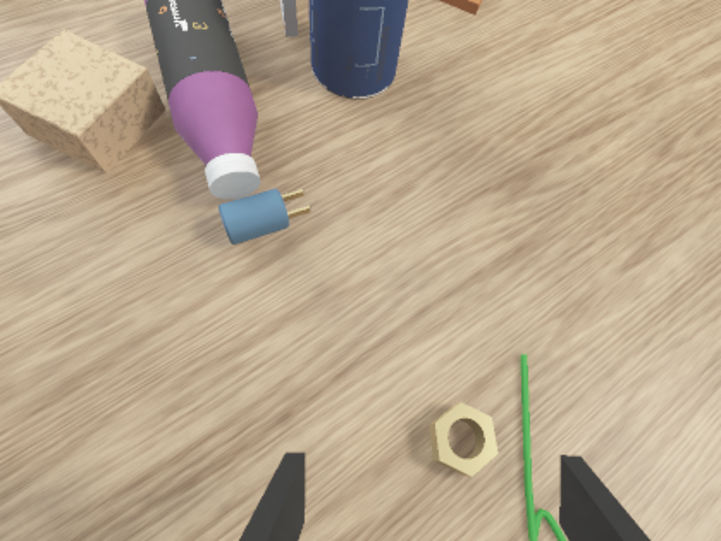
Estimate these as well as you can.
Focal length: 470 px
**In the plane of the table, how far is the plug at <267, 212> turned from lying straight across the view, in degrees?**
22

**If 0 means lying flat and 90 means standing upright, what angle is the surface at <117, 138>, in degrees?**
90

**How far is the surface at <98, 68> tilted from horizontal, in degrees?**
0

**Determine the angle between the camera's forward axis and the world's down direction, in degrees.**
21

